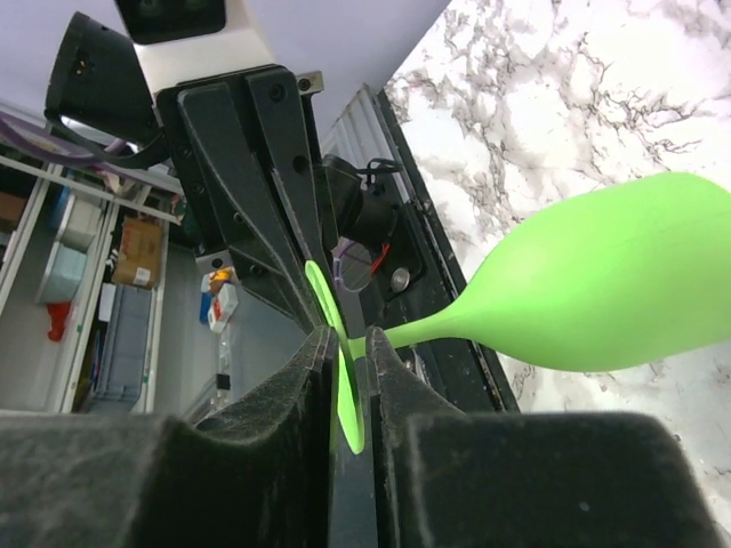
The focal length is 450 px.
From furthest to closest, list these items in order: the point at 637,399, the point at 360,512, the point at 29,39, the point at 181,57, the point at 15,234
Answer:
the point at 15,234 → the point at 29,39 → the point at 360,512 → the point at 637,399 → the point at 181,57

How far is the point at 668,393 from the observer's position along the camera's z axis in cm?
29.0

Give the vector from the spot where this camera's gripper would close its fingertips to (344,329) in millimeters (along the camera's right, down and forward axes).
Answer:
(-4, 1, 31)

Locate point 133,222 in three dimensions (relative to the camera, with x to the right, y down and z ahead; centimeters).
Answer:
(-131.4, -30.8, 247.5)

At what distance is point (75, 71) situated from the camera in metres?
0.229

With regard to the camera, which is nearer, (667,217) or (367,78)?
(667,217)

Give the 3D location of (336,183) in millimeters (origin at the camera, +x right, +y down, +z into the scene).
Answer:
(-35, -100, 476)

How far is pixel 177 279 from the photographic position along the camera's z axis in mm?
2672

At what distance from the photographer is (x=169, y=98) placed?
19.0cm

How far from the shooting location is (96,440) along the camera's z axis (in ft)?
0.104

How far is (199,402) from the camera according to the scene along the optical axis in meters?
0.877

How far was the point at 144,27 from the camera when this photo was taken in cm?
17.9

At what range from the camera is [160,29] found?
18.1 centimetres

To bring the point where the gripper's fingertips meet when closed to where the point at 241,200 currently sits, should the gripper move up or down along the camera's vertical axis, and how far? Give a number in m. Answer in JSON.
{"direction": "up", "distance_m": 0.053}

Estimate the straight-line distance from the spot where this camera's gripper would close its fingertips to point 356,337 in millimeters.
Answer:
425

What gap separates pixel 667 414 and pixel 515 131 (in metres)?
0.294

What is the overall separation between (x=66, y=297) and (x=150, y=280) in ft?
1.323

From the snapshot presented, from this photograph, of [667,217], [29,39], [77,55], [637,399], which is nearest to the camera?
[667,217]

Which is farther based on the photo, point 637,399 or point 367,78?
point 367,78

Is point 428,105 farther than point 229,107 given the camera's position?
Yes

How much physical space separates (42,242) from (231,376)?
6.977 feet

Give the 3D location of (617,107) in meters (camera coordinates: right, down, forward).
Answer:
(0.209, -0.142, 0.372)

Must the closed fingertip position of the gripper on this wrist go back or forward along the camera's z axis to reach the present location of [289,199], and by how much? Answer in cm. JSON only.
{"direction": "forward", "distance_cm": 4.7}

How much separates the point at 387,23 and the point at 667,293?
2.073ft

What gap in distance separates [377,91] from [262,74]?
1.955 feet

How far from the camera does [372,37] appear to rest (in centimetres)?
67.0

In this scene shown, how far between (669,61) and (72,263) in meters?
2.551
